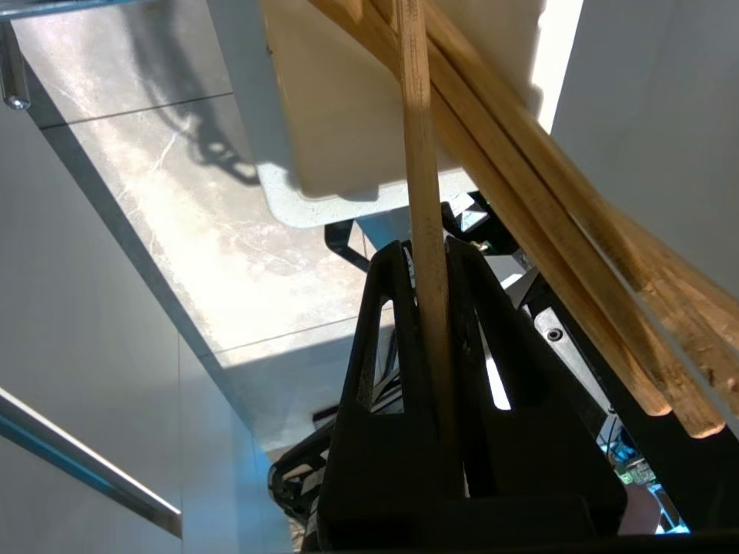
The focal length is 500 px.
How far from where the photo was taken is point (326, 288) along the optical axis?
3.579 ft

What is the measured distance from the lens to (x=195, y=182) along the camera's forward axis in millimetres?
810

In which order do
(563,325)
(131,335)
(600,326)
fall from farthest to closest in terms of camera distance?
1. (131,335)
2. (563,325)
3. (600,326)

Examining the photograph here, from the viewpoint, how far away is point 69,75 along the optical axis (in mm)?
657

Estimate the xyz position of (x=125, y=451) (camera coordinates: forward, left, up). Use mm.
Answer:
(589, 283, -203)

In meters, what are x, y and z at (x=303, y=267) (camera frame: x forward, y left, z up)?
(1.020, 0.133, 0.018)

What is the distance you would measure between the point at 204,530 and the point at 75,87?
0.647 meters

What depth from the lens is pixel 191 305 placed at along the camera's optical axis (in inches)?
39.67

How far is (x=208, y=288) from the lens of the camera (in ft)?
3.249

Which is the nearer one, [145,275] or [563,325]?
[563,325]

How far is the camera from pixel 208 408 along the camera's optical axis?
975 millimetres

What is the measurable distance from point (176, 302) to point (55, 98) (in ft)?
1.411

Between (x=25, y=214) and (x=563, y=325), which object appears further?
(x=25, y=214)

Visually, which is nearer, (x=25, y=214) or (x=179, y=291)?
(x=25, y=214)

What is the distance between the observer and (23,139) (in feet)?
1.832

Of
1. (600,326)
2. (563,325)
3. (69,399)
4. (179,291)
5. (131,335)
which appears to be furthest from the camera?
(179,291)

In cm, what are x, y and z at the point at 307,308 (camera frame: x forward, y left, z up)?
(112.4, 13.8, -7.2)

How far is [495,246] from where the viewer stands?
27.67 inches

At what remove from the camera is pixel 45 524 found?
416 millimetres

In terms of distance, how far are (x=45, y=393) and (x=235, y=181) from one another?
453 mm

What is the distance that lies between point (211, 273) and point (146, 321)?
196 mm

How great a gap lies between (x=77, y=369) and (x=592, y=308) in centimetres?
55.7

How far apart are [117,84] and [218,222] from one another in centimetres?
26.8
